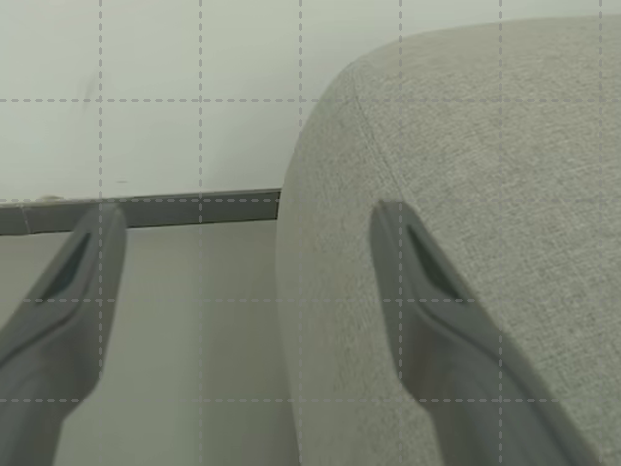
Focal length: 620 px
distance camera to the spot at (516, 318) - 227 millimetres
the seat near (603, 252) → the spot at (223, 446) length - 408 millimetres
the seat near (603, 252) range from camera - 234 millimetres
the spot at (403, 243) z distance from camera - 101 millimetres
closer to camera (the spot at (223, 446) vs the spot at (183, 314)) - the spot at (223, 446)
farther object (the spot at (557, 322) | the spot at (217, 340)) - the spot at (217, 340)
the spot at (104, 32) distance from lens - 591 millimetres
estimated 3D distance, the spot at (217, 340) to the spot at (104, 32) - 330 millimetres
